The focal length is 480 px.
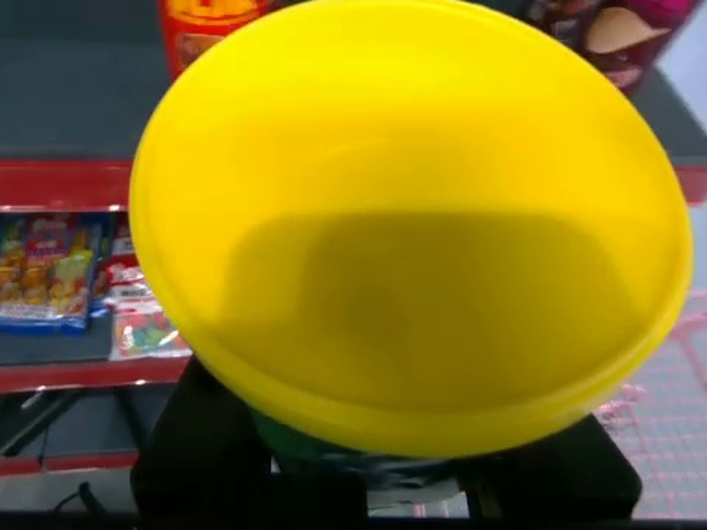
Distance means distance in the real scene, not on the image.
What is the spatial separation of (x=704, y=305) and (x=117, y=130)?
0.798 metres

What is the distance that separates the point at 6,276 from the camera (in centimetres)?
67.3

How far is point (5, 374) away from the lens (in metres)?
0.646

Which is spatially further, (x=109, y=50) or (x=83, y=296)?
(x=83, y=296)

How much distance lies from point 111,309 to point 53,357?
0.331 feet

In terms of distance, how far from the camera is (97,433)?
978 millimetres

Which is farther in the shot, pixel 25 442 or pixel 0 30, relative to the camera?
pixel 25 442

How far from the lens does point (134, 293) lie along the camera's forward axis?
2.279 ft

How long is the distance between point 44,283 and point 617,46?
757mm

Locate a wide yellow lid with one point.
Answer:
(407, 221)

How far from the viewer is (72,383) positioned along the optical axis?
67.7 cm

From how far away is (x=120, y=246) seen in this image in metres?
0.753

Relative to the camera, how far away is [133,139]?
354 millimetres

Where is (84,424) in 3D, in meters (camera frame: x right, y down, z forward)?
(-0.578, 0.345, 0.981)

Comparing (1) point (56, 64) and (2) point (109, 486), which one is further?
(2) point (109, 486)

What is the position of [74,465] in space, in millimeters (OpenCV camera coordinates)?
(-586, 423, 955)

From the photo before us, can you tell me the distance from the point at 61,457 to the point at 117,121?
0.892 meters

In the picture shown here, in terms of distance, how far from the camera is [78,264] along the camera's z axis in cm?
70.7
